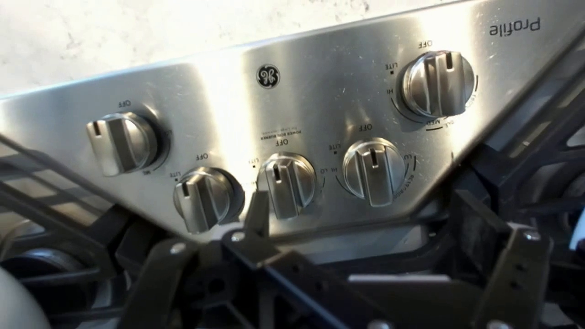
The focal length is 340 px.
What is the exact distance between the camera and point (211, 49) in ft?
0.789

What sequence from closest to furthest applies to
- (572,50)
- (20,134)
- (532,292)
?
1. (532,292)
2. (572,50)
3. (20,134)

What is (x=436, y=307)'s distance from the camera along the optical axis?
3.37 inches

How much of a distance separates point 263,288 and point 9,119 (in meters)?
0.269

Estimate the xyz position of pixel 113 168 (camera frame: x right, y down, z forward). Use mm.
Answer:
(-119, 2, 219)

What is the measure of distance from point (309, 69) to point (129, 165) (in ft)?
0.456

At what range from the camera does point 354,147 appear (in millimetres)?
232

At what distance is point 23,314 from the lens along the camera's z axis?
0.231 metres

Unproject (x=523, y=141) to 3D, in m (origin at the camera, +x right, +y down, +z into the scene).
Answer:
(0.171, -0.018, 0.252)

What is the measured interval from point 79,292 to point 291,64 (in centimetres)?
24.8

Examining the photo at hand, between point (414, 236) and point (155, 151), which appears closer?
point (155, 151)

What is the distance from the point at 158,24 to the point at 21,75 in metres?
0.111

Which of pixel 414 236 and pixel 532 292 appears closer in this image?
pixel 532 292

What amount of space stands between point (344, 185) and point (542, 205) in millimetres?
129

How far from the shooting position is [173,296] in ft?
0.286

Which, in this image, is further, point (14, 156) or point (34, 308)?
point (14, 156)

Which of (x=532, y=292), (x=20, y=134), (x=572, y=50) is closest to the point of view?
(x=532, y=292)

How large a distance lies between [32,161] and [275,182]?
0.662 ft

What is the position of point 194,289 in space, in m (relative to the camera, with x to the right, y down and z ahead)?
(-0.033, 0.040, 0.109)

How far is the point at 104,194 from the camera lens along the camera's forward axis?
269 mm

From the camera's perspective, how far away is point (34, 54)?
24.3 centimetres

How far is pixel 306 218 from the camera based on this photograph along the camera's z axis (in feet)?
0.878

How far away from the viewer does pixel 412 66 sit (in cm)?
21.5
